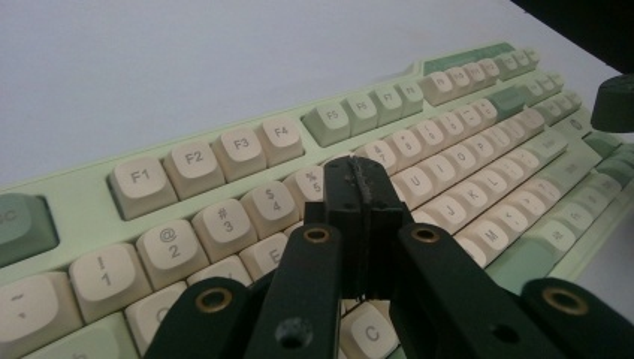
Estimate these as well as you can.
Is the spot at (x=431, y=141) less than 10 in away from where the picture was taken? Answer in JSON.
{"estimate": true}

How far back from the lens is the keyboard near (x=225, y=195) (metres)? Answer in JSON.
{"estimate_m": 0.124}

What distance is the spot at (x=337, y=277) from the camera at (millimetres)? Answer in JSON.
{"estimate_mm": 60}

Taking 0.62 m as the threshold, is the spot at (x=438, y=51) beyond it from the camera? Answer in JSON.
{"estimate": false}

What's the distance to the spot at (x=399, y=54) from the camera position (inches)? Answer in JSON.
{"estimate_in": 11.2}

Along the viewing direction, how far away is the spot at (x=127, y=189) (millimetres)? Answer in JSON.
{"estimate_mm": 107}

